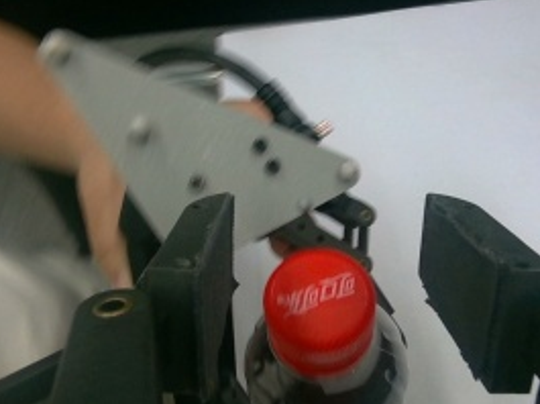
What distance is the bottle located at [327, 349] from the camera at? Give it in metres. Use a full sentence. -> Looking through the camera, the bottle located at [327, 349] is about 0.12 metres away.
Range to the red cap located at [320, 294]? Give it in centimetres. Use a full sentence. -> Along the camera's viewing axis, the red cap located at [320, 294] is 13 centimetres out.
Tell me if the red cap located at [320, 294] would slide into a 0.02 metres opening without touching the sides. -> no
